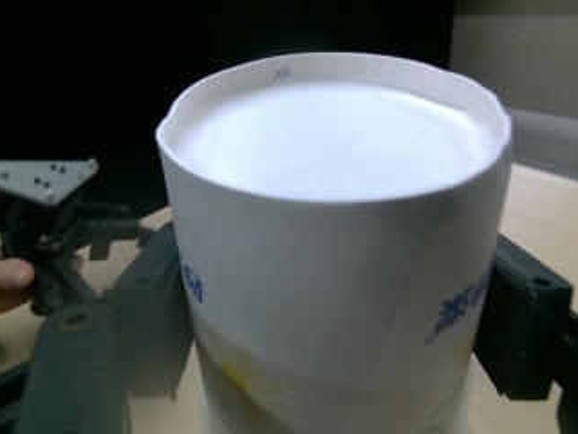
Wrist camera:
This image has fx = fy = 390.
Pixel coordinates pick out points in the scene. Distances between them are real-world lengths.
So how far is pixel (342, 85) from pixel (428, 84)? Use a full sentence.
Taking depth into account, pixel (342, 85) and pixel (428, 84) are 1.8 cm apart.
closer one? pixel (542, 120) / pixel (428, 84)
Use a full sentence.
Of pixel (428, 84) and pixel (542, 120), the one nearer the lens is pixel (428, 84).
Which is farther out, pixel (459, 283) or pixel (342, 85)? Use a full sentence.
In this photo, of pixel (459, 283) and pixel (342, 85), the more distant one is pixel (342, 85).
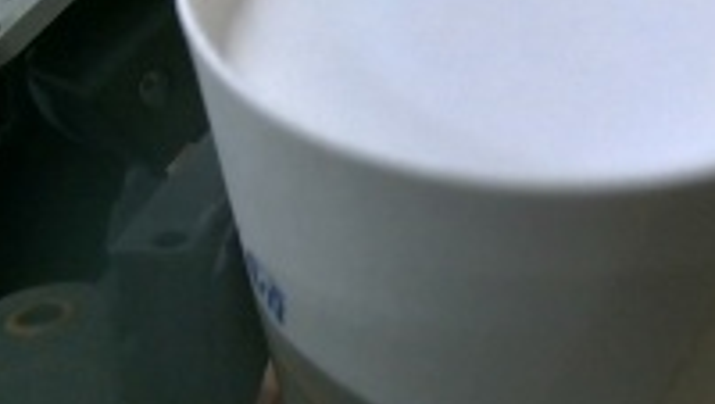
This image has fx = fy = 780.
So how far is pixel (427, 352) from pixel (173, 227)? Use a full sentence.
Taking depth into account, pixel (427, 352) and pixel (173, 227) are 3.0 cm apart.
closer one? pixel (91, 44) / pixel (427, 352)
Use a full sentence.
Of pixel (427, 352) and pixel (91, 44), the one nearer the lens is pixel (427, 352).
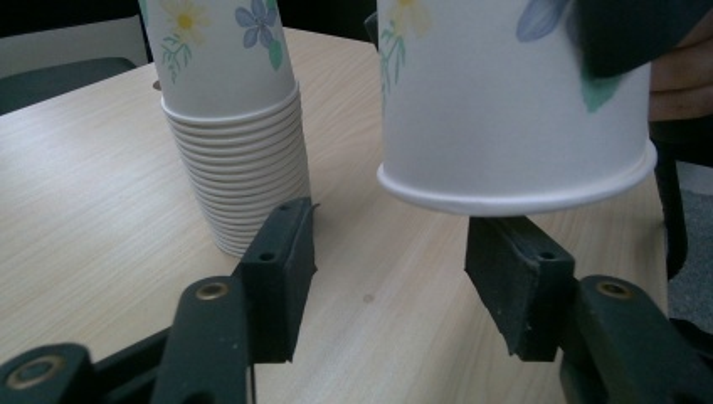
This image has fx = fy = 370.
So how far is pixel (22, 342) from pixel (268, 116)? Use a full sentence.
Taking depth into account, pixel (22, 342) and pixel (268, 116) are 18.1 cm apart.
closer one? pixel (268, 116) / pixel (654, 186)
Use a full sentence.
Of pixel (654, 186) and pixel (268, 116), the one nearer the lens is pixel (268, 116).
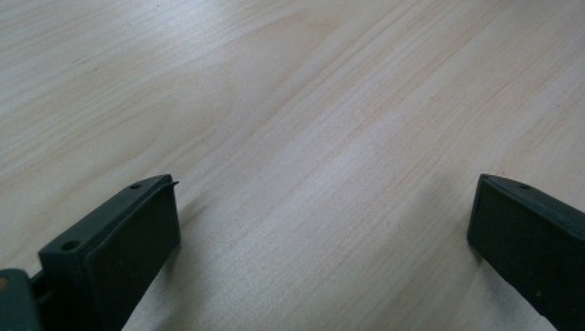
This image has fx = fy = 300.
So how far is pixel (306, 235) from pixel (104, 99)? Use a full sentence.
Taking depth into account, pixel (306, 235) and pixel (104, 99) are 10.2 cm apart.
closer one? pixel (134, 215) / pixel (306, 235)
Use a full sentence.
Of pixel (306, 235) and pixel (134, 215), the one nearer the lens is pixel (134, 215).
